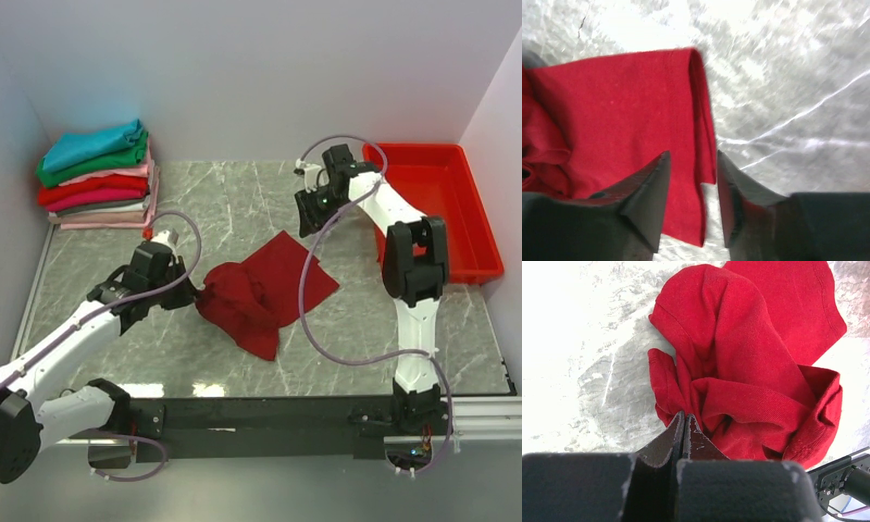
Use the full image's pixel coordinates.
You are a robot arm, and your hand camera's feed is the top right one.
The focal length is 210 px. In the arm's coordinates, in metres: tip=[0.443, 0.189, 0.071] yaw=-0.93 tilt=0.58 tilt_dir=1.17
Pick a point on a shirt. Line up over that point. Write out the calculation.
Shirt: at (620, 103)
Spot straight below the gripper: (713, 128)
Error right in the picture ≈ -0.096 m
Error up in the picture ≈ 0.017 m
Picture right, in the arm's axes = (cos(yaw), sin(yaw)) = (cos(-0.93), sin(-0.93)) = (0.598, -0.802)
Picture up, in the arm's axes = (-sin(yaw), cos(yaw)) = (0.802, 0.598)
Move = error right * picture right + error up * picture up = -0.096 * (0.598, -0.802) + 0.017 * (0.802, 0.598) = (-0.044, 0.087) m
New position = tip + move = (0.443, 0.189) + (-0.044, 0.087) = (0.399, 0.276) m
Length of the move = sqrt((-0.044)^2 + 0.087^2) = 0.097 m
Lined up before the move (within 0.02 m)? 0.097 >= 0.02, so no
